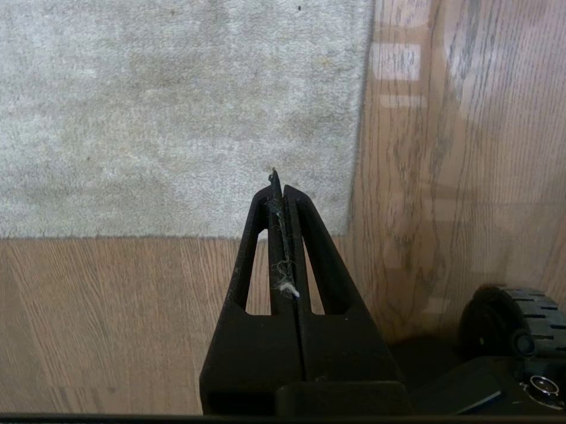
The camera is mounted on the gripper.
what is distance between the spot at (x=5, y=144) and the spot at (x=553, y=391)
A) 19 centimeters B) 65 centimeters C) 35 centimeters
B) 65 centimeters
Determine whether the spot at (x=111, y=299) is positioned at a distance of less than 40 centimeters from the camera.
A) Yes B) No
B) No
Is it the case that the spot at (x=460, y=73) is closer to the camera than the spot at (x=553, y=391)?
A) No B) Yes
A) No
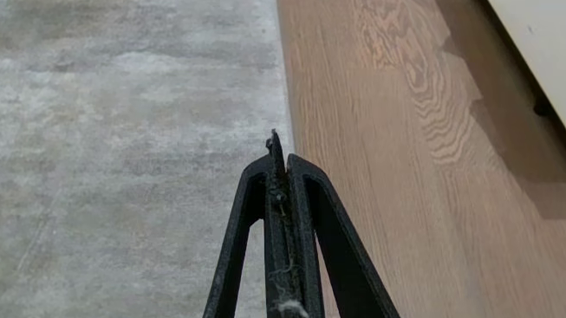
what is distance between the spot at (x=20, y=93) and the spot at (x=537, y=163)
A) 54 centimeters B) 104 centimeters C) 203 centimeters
B) 104 centimeters
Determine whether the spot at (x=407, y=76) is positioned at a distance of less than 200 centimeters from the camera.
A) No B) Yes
B) Yes
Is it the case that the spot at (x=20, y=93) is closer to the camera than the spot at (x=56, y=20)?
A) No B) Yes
B) Yes
